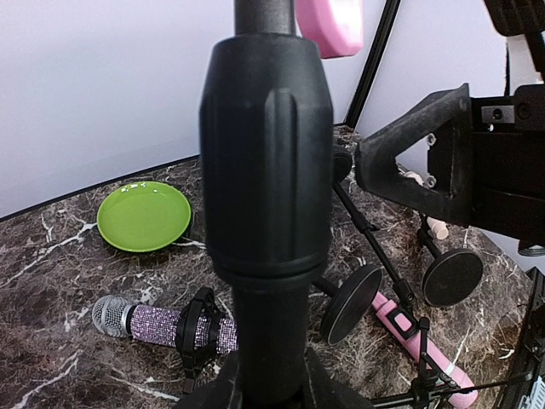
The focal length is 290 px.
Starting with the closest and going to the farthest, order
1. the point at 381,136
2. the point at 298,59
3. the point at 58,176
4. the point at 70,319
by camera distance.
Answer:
the point at 298,59, the point at 381,136, the point at 70,319, the point at 58,176

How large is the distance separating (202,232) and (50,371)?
0.984 ft

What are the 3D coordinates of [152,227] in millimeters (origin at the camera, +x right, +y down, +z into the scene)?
(-173, 32, 424)

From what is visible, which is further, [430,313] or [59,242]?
[430,313]

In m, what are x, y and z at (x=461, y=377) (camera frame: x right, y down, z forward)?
(0.260, 0.228, 0.281)

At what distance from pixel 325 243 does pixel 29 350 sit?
0.40 m

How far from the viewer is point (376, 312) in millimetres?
378

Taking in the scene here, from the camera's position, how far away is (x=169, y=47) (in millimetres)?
423

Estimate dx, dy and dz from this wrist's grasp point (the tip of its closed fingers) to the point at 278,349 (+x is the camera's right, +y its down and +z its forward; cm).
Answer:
(0.0, -2.4, -3.6)

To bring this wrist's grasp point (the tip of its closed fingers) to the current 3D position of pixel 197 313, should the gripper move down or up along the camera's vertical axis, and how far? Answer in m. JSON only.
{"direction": "down", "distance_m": 0.045}

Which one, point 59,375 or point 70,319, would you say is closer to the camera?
point 59,375

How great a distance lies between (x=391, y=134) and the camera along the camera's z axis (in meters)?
0.09

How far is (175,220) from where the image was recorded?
1.441ft

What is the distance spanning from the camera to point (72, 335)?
0.922ft

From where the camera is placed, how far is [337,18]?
0.07 m

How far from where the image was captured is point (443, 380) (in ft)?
0.80

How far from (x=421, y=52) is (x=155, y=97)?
2.268 ft

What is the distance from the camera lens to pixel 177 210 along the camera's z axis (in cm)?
45.1

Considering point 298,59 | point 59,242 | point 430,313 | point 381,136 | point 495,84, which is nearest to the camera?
point 298,59

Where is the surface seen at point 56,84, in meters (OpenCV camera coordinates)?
(-0.317, -0.183, 0.338)

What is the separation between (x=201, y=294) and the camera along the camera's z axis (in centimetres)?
27.2

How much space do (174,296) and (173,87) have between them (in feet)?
1.17

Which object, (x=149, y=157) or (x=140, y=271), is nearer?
(x=140, y=271)

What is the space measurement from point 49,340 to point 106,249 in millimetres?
160

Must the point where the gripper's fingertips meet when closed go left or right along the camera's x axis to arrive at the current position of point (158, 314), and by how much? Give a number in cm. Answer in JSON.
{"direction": "left", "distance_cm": 11.5}

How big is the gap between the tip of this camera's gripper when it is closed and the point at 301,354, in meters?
0.04

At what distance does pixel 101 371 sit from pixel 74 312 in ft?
0.29
